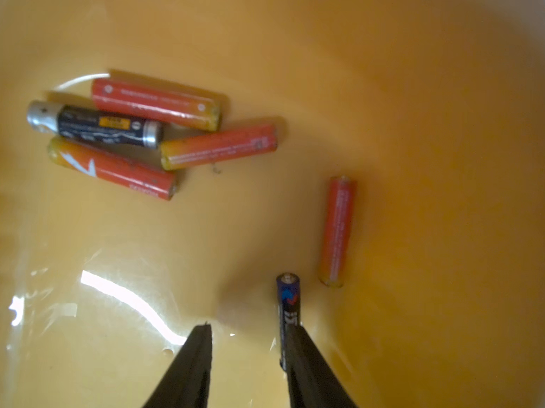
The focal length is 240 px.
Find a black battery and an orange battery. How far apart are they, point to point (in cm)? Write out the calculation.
Black battery: at (73, 122), depth ~ 8.1 cm
Orange battery: at (343, 186), depth ~ 9.6 cm
Offset in the image plane ~ 10.1 cm
Depth offset = 9.6 - 8.1 = 1.5 cm
Straight-line distance = sqrt(offset in the image plane**2 + depth offset**2) = sqrt(10.1**2 + 1.5**2) = 10.2 cm
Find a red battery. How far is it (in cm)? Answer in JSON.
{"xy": [76, 155], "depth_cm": 8.3}
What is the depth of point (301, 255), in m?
0.108
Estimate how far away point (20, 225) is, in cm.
9.3
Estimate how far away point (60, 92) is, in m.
0.086
